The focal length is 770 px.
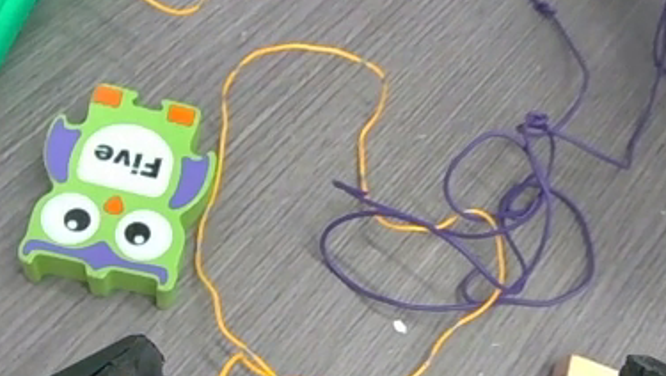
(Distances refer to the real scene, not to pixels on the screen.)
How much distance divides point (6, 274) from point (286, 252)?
93 mm

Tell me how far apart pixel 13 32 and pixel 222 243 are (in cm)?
9.6

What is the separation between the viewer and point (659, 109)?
1.148ft

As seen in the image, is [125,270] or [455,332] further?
[455,332]

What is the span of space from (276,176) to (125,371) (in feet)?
0.56

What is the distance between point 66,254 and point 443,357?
13.3 centimetres

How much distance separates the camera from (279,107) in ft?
1.01

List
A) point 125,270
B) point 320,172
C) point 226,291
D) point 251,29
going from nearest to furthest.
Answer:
point 125,270 < point 226,291 < point 320,172 < point 251,29

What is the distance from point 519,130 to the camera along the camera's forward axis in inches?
12.83

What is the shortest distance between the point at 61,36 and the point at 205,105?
5.8 centimetres

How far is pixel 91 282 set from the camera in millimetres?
252

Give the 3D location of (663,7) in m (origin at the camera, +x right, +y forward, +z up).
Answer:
(0.165, 0.380, 0.090)

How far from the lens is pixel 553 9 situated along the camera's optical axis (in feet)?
1.19

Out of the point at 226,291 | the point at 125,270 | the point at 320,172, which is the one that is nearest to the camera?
the point at 125,270

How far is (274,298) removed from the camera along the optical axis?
10.73 inches

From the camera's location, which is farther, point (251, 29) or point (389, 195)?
point (251, 29)

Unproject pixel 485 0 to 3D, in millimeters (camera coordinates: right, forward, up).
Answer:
(70, 356, 85)

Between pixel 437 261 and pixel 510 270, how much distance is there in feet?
0.10

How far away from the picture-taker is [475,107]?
32.8cm

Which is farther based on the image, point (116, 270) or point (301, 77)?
point (301, 77)

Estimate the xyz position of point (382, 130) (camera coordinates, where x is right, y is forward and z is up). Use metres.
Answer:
(0.021, 0.313, 0.023)

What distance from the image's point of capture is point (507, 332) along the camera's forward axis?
0.934 ft

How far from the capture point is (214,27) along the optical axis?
318mm
